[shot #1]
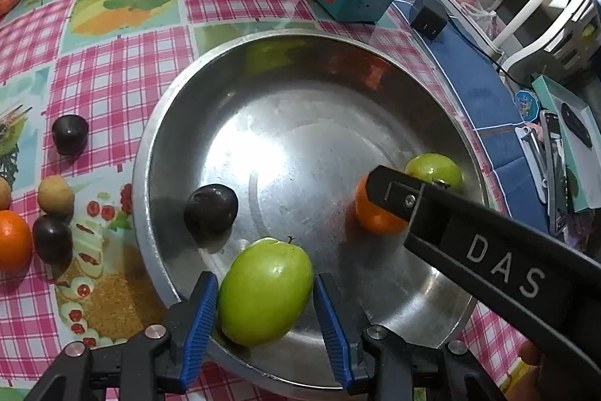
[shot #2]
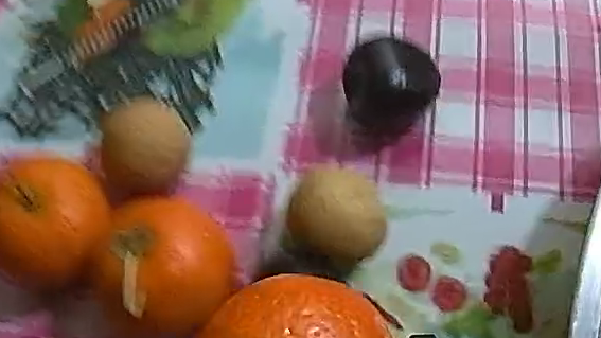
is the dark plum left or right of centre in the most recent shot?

Right.

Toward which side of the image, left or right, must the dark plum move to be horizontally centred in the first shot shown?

Right.

